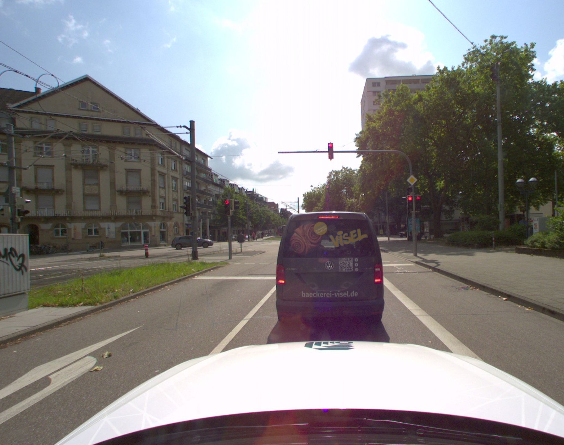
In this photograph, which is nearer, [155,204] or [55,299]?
[55,299]

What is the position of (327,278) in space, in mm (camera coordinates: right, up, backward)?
(704, -823, -4300)

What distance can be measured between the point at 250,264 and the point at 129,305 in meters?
7.03

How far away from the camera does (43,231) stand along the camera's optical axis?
146 feet

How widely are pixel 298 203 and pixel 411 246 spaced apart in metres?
37.1

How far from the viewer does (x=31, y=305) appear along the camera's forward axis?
21.0ft

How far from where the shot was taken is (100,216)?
45.7m

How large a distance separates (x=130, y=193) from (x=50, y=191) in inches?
356

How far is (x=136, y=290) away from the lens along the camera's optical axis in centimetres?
757

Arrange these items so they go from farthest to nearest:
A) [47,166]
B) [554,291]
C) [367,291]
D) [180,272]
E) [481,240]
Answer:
[47,166] → [481,240] → [180,272] → [554,291] → [367,291]

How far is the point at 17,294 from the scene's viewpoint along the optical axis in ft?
20.2

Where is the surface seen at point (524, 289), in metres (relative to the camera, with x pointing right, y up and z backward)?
(5.32, -1.45, -5.74)

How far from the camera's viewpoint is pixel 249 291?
757 centimetres

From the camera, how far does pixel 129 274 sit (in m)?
9.84

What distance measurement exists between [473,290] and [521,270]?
2665 millimetres

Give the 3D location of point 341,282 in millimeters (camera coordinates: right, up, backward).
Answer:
(888, -863, -4182)

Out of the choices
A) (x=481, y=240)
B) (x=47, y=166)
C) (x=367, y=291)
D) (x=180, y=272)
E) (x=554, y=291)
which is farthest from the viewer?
(x=47, y=166)

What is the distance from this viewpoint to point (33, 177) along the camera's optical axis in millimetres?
44548

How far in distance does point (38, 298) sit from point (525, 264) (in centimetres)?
1320

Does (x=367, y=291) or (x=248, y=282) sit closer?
(x=367, y=291)

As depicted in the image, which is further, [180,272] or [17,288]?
[180,272]

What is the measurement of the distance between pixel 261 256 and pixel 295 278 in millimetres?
13476

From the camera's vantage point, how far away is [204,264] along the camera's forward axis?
42.9 ft
